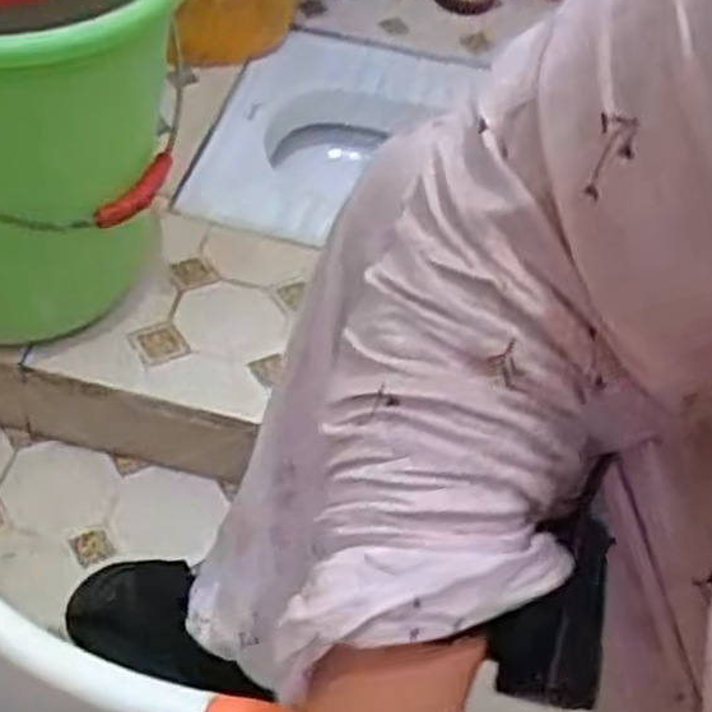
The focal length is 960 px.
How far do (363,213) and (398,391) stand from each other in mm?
153

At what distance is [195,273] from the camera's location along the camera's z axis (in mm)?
924

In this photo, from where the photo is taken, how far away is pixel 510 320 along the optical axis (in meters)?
0.33

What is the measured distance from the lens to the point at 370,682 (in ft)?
1.08

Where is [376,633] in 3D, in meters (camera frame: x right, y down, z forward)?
(0.007, 0.093, 0.317)

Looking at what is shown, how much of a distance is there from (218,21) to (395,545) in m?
0.96

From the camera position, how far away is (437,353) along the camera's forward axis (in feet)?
1.09

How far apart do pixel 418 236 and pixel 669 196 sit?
0.08 metres

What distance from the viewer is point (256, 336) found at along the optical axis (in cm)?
87.6

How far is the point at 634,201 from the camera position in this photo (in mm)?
298

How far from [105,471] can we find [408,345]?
22.63 inches

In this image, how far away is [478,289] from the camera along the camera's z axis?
32.7cm

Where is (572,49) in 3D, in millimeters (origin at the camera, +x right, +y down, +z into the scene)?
(59, -83, 308)

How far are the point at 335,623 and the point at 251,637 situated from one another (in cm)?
26.8

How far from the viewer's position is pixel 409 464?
33.3 centimetres

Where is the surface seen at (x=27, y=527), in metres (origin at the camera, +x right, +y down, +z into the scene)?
(-0.282, 0.145, 0.785)

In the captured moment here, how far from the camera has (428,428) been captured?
1.090ft
